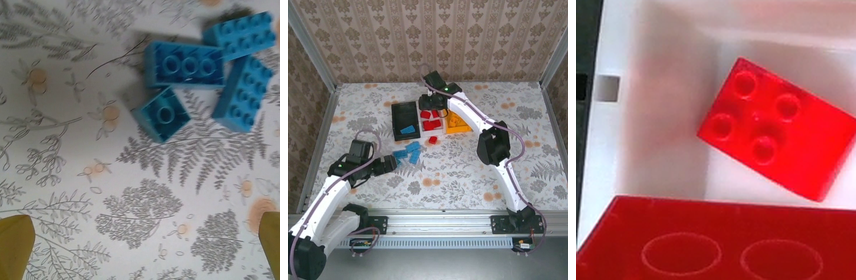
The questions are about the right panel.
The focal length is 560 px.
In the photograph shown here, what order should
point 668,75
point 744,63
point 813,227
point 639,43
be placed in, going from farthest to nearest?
1. point 744,63
2. point 668,75
3. point 639,43
4. point 813,227

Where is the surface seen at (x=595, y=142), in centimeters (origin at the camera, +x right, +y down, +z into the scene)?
(-3.1, 0.1, 14.3)

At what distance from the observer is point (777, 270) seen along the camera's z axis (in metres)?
0.084

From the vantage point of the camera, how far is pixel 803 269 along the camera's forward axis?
84 mm

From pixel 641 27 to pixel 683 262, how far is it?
0.075 m

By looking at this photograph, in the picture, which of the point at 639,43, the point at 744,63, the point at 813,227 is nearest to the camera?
the point at 813,227

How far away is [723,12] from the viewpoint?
155 mm

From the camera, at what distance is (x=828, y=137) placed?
191 mm

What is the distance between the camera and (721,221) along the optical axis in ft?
0.297

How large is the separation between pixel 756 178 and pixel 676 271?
0.127 metres

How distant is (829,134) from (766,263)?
113 mm

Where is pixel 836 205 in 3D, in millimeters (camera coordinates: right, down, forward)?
(43, 23, 202)

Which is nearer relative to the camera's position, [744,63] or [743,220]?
[743,220]

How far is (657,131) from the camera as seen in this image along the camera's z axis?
16.1 cm

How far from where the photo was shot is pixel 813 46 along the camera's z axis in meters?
0.198

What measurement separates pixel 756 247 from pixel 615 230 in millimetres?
22

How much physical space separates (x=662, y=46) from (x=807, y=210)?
7.9 centimetres

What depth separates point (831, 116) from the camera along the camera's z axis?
0.621 ft

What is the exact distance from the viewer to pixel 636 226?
0.297 ft

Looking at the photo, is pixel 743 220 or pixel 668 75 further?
pixel 668 75

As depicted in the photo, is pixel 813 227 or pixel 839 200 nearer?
pixel 813 227

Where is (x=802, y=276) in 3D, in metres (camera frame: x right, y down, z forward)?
(0.012, 0.019, 0.083)

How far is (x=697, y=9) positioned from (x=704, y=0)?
0.033 feet
